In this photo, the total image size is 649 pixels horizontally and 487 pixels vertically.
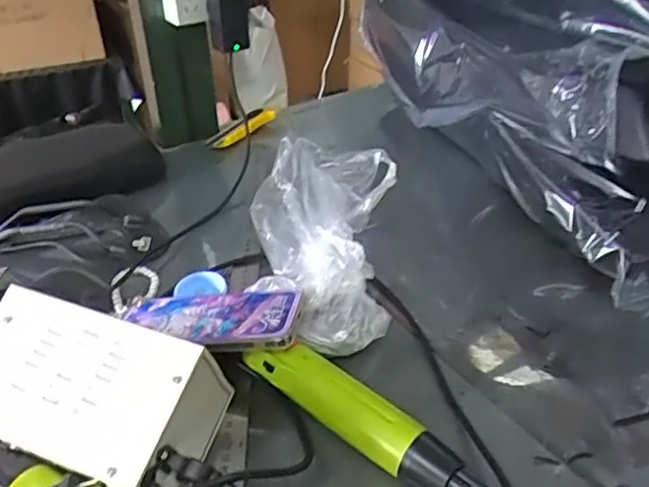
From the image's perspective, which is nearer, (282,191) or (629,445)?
(629,445)

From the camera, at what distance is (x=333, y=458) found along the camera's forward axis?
441 millimetres

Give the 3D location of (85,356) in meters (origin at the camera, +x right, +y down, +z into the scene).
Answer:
(-0.154, 0.073, 0.387)

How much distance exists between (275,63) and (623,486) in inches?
103.63

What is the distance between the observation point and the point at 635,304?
0.587 m

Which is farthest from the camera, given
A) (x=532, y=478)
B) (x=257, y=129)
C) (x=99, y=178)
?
(x=257, y=129)

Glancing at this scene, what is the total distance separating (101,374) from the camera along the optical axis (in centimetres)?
37.9

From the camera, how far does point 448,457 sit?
16.13 inches

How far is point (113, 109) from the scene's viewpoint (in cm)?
242.6

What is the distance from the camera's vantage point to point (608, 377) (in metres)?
0.681

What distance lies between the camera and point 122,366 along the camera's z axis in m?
0.381

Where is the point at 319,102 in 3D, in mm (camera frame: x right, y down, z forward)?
(-9, -242, 1024)

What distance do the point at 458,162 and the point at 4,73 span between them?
1.940 m

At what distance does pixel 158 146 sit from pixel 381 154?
1.328ft

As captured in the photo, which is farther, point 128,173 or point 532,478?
point 128,173

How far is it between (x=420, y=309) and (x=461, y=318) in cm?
7.7

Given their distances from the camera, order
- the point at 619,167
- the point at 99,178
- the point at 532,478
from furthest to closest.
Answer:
the point at 99,178, the point at 619,167, the point at 532,478

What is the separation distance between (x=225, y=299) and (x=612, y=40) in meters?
0.496

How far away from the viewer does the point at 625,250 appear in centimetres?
58.1

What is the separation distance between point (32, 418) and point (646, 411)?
464mm

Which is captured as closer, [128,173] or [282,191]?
[282,191]

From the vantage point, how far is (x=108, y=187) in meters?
0.761

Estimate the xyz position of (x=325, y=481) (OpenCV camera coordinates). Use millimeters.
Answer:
(1, 172, 433)
